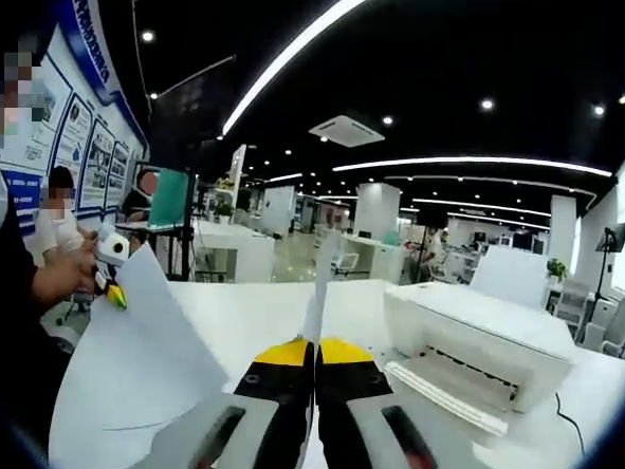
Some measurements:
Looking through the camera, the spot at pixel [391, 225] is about 5.25 metres away.
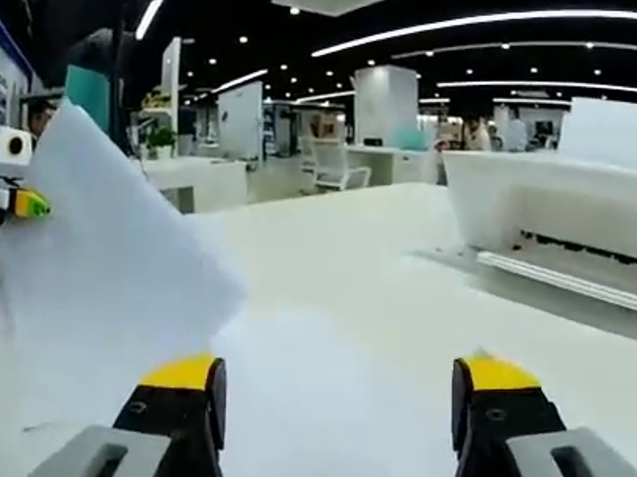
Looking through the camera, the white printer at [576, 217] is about 0.32 metres away.
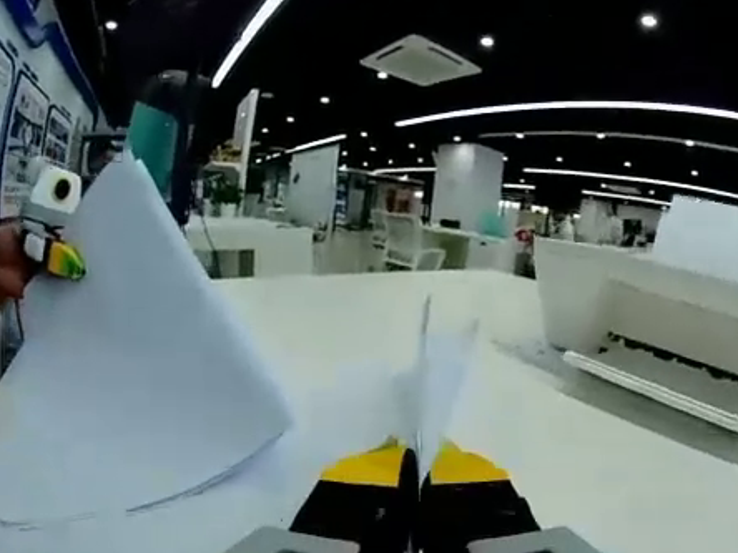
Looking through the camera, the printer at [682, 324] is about 0.27 metres away.
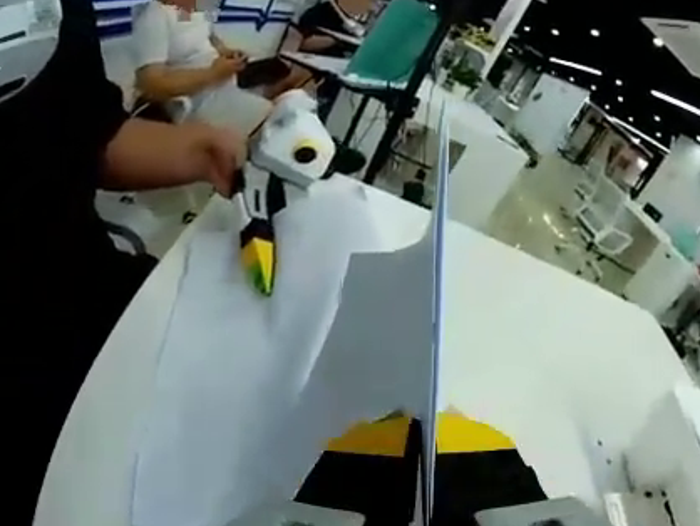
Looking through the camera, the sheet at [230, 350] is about 0.32 metres away.
